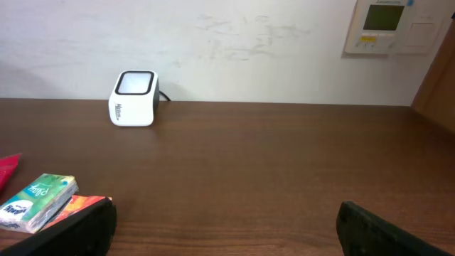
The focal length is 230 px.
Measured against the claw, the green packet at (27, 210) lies left.
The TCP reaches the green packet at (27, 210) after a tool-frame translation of 8.9 inches left, 4.9 inches down and 4.9 inches forward.
